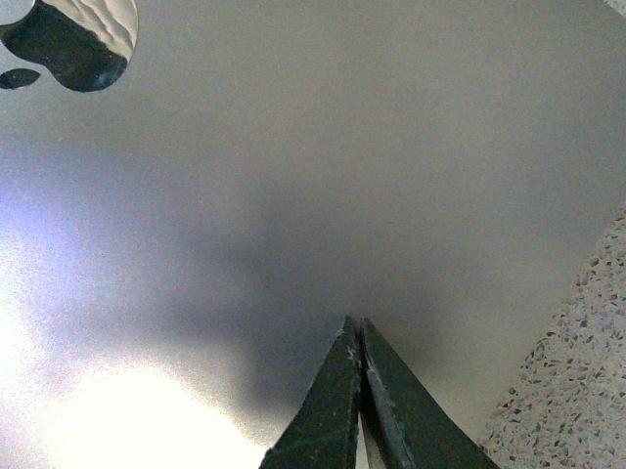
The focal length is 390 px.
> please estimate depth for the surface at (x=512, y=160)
11.7 cm or so.
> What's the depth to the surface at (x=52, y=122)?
The surface at (x=52, y=122) sits about 9.7 cm away.
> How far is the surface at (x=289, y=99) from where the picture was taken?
Its depth is about 10.6 cm.
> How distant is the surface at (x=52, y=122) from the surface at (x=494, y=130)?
It's about 12.1 cm.
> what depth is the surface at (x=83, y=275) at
The camera is 9.7 cm from the surface at (x=83, y=275).
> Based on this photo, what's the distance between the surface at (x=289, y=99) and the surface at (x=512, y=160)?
Looks like 6.9 cm.
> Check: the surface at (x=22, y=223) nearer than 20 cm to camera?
yes
